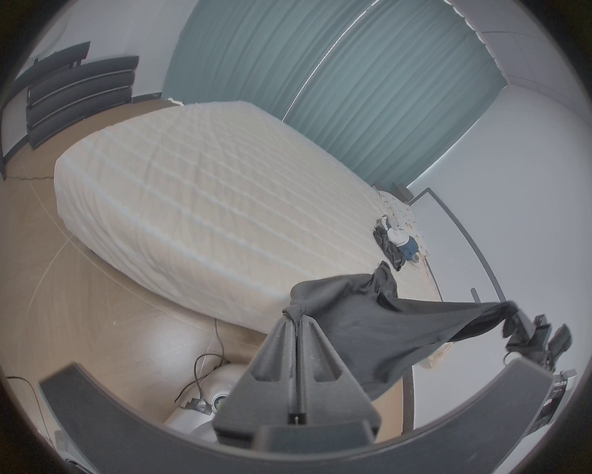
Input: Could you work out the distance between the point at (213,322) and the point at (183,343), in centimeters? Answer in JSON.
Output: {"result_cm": 14.2}
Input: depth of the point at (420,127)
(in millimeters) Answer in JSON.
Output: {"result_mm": 1254}
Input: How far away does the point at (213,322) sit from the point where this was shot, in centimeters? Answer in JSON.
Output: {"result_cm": 53.6}
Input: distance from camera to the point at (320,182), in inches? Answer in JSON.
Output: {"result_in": 31.1}
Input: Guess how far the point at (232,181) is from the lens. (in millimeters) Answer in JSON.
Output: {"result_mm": 434}
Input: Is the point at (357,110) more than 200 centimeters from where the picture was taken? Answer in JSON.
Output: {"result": false}
